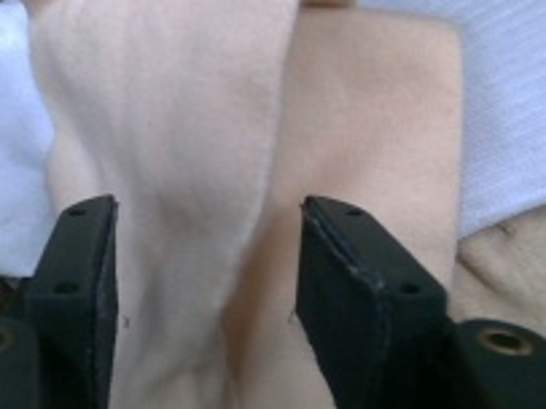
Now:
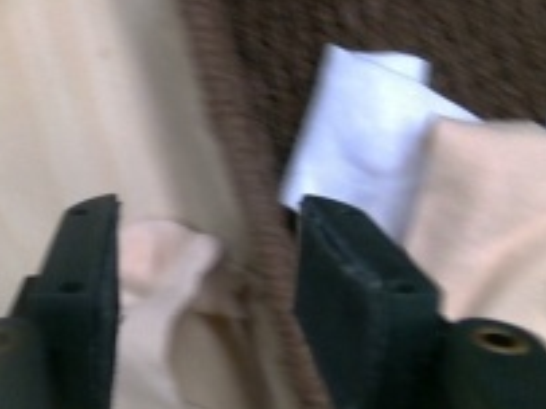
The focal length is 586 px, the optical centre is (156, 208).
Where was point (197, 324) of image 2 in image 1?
out of view
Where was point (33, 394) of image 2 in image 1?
on the gripper
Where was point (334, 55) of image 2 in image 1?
out of view
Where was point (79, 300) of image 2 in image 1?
on the gripper
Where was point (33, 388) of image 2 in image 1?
on the gripper
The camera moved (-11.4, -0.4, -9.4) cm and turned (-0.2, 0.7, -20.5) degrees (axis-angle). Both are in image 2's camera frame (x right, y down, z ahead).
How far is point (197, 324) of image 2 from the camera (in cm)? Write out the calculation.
Same point in image 1: out of view, so can't triangulate
Estimated depth ≈ 27.5 cm
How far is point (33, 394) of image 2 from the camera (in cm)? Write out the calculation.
Same point in image 1: it moves with the camera, so can't triangulate
Estimated depth ≈ 6.2 cm
